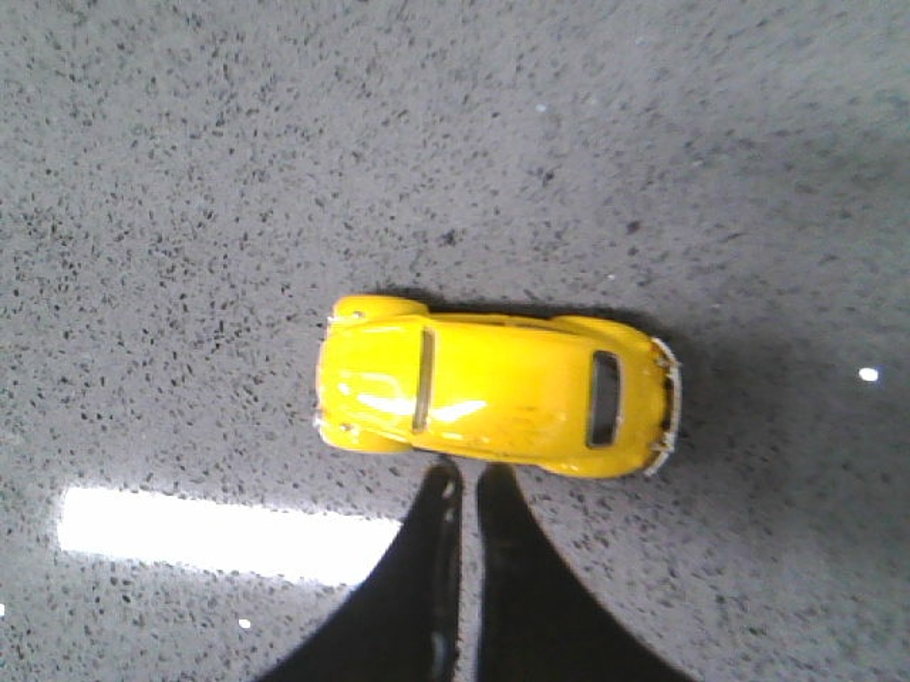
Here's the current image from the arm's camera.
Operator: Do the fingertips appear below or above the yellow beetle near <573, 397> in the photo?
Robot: below
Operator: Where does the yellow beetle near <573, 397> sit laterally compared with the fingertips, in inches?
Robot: right: 1.3 in
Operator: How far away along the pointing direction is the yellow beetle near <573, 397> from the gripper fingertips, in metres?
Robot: 0.074 m
